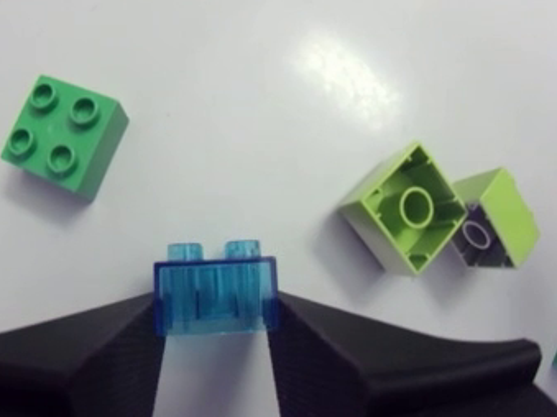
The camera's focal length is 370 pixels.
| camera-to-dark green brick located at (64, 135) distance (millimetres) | 99 |
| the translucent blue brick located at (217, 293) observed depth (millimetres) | 92 |
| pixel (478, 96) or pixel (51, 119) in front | pixel (51, 119) |
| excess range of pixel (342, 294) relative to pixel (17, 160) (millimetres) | 36 |
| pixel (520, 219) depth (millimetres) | 114 |
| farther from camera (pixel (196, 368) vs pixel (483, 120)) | pixel (483, 120) |
